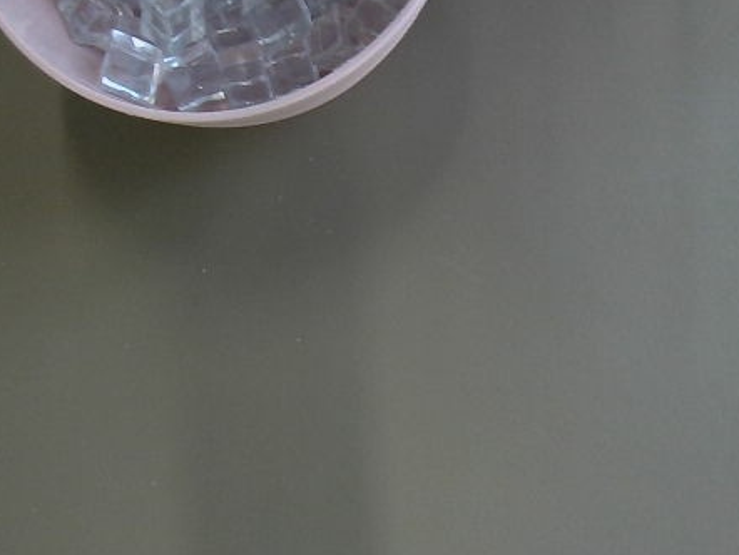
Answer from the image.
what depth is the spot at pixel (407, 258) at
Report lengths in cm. 37.2
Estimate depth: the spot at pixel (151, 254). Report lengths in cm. 38.4
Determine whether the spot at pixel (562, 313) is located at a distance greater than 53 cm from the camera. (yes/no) No.
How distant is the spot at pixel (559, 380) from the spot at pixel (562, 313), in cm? 3.2
